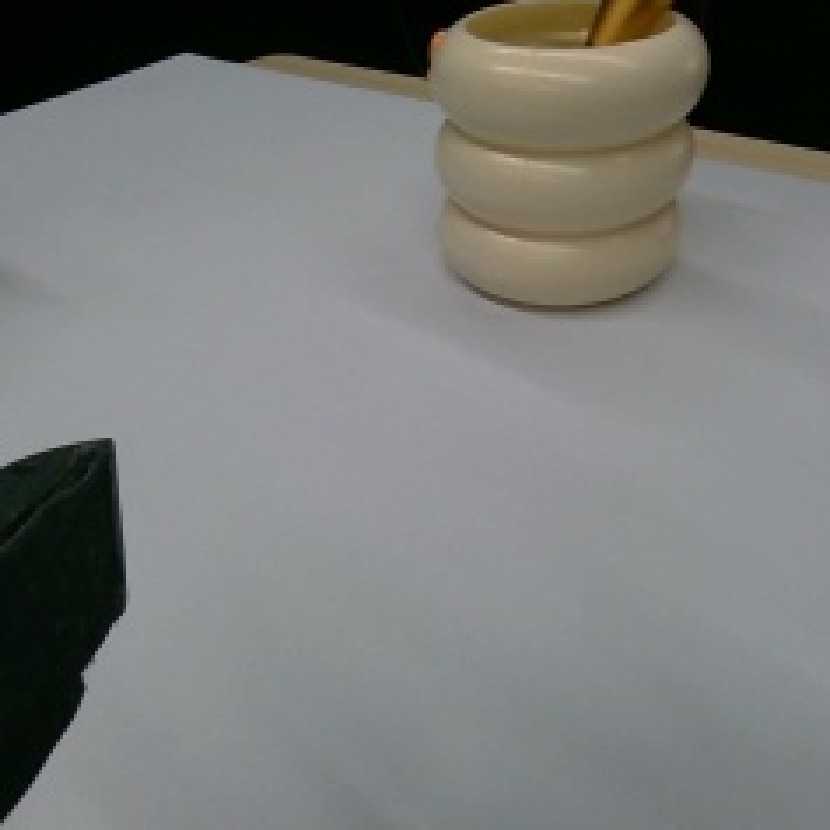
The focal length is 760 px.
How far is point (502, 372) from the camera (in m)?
0.275
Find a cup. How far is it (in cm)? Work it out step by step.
Pixel: (562, 138)
Endpoints: (436, 152), (691, 152)
Apparent size = 691 − 436 = 255 px
Real size ≈ 9.5 cm
Depth = focal length × real size / apparent size = 760 × 9.5 / 255 = 28.3 cm
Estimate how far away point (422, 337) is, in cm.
29.6
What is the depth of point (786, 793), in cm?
15.9
